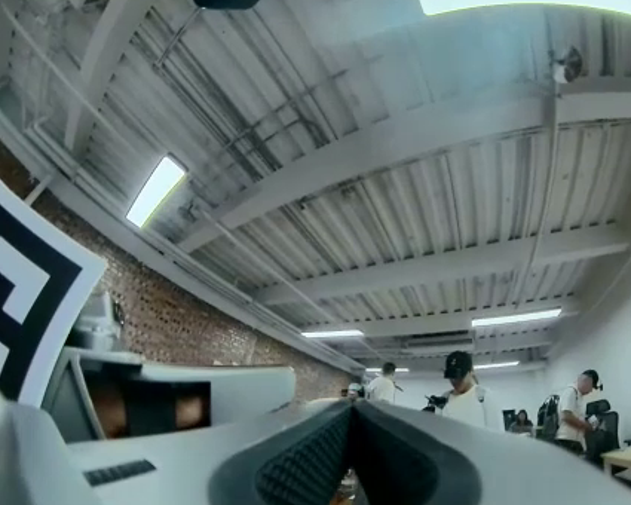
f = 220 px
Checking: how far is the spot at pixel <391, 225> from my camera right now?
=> About 7.2 feet.
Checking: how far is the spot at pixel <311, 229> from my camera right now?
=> About 8.2 feet.
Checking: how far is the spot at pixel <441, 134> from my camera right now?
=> About 3.6 feet.
